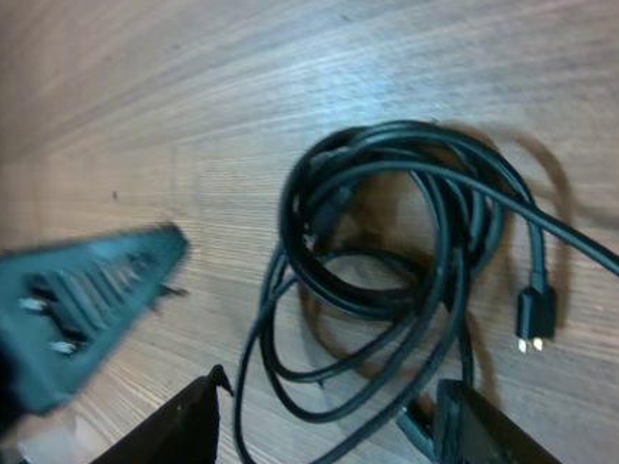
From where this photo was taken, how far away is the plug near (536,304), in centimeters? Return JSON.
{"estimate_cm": 18.6}
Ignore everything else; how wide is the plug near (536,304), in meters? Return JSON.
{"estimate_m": 0.015}
